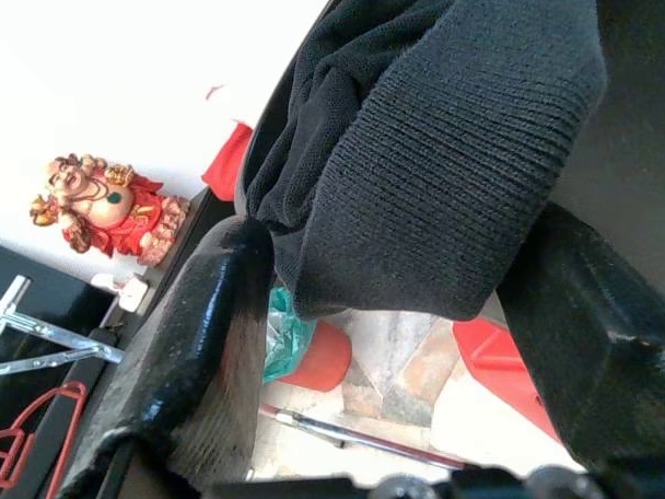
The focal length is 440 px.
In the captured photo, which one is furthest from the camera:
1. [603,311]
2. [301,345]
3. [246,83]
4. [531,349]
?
[301,345]

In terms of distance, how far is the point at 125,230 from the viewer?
52.12 inches

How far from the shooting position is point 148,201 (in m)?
1.37

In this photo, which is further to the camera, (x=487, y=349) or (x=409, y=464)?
(x=409, y=464)

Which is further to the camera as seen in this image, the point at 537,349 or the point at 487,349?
the point at 487,349

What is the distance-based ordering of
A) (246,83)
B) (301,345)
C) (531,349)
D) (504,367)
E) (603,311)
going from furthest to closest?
(301,345), (246,83), (504,367), (531,349), (603,311)

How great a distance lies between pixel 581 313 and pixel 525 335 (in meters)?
0.02

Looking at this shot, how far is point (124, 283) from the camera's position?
1298 mm

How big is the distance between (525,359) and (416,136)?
1.85 inches

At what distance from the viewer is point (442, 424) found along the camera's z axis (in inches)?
35.08

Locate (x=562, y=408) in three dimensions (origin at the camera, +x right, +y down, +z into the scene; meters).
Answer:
(0.038, 0.026, 0.072)

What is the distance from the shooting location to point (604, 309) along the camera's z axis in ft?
0.20

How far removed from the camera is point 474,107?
0.235 feet

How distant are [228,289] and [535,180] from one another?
0.05m

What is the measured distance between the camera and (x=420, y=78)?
74 mm

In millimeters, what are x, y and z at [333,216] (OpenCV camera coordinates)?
(0, -6, 81)

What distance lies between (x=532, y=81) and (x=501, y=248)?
0.088 feet

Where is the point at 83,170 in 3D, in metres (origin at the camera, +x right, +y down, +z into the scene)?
(-0.743, -0.237, 1.316)

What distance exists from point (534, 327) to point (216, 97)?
0.78m

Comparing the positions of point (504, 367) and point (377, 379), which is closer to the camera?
point (504, 367)

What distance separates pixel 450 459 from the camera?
2.766ft

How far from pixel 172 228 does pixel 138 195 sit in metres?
0.16

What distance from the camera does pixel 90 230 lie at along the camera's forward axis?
1288mm
